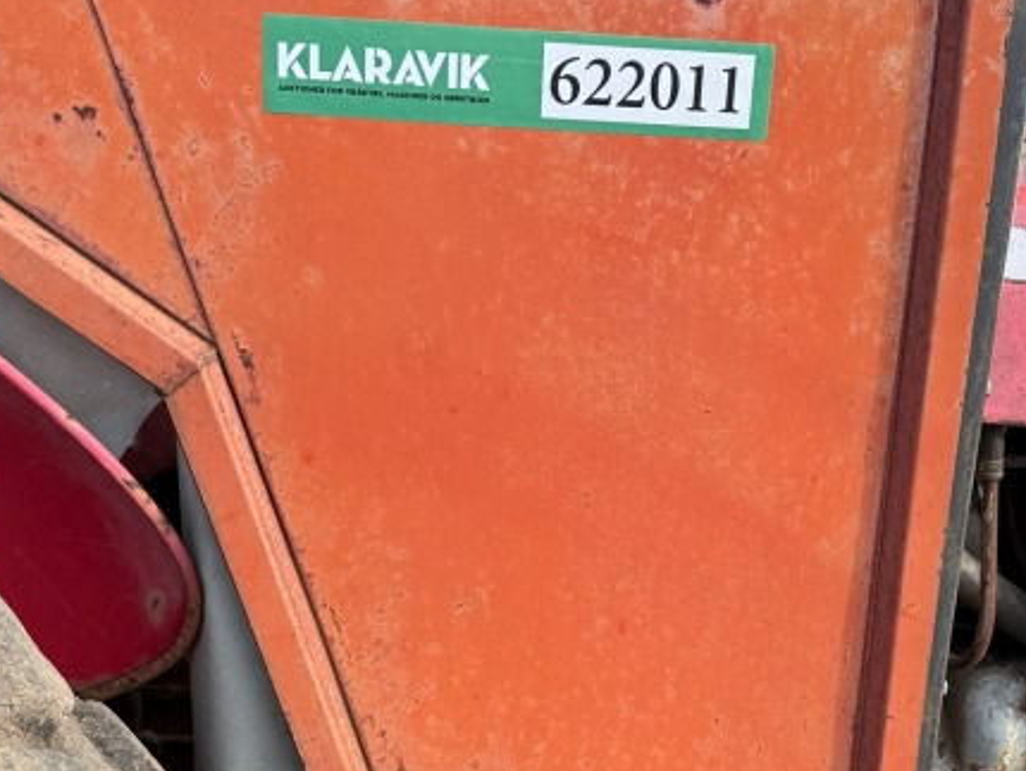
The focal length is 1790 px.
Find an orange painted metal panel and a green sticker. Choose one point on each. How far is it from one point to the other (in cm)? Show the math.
Orange painted metal panel: pixel (576, 478), depth ~ 118.0 cm
Green sticker: pixel (514, 79), depth ~ 111.0 cm
Gap in the image plane ~ 24.4 cm
Depth gap = 118.0 - 111.0 = 7.0 cm
Total distance = sqrt(gap in the image plane**2 + depth gap**2) = sqrt(24.4**2 + 7.0**2) = 25.4 cm
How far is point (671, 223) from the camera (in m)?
1.14
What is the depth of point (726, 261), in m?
1.15
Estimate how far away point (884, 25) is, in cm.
111.6
